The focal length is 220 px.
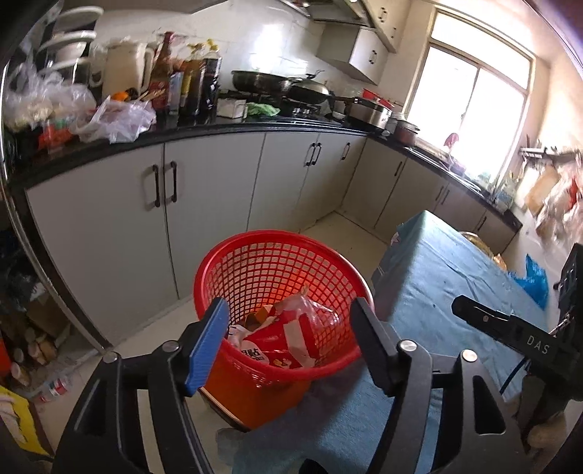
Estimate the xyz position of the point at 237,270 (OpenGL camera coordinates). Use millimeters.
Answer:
(-74, -39, -312)

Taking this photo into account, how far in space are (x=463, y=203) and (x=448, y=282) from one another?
4.566 ft

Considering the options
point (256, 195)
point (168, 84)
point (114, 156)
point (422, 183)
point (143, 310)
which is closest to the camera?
point (114, 156)

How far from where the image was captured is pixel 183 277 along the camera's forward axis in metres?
0.833

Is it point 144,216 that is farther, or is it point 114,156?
point 144,216

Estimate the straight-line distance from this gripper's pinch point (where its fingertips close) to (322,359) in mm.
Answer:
147

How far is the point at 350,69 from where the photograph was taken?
1.391 m

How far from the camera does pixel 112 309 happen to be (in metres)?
0.579

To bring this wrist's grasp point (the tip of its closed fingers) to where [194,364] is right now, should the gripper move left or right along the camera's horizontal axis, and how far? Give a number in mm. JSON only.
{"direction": "left", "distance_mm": 34}

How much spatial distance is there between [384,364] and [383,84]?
8.010 feet

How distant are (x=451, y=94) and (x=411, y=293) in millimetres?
2276

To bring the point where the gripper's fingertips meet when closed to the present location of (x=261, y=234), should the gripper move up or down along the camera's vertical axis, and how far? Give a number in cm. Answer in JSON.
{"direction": "up", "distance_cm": 4.6}

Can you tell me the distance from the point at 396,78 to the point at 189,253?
230.1cm

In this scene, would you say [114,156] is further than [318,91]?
No

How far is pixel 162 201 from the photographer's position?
56.9 centimetres

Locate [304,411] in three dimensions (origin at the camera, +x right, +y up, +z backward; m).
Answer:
(0.016, -0.191, -0.202)

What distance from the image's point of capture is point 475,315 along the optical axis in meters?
0.129

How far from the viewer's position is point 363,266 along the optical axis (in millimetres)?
1488

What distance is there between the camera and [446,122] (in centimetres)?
151.6

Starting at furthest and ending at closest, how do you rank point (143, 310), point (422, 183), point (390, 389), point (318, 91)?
point (422, 183) > point (318, 91) > point (143, 310) > point (390, 389)

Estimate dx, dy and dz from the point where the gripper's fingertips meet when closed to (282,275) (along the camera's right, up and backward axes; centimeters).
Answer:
(-1.0, -1.6, -22.0)

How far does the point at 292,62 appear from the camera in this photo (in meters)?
1.195

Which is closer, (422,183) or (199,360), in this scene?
(199,360)

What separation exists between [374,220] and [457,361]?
73.36 inches

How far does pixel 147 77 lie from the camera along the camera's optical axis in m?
0.471

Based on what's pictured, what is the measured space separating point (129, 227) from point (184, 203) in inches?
7.73

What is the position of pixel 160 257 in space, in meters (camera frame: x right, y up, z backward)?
(-0.442, -0.052, -0.675)
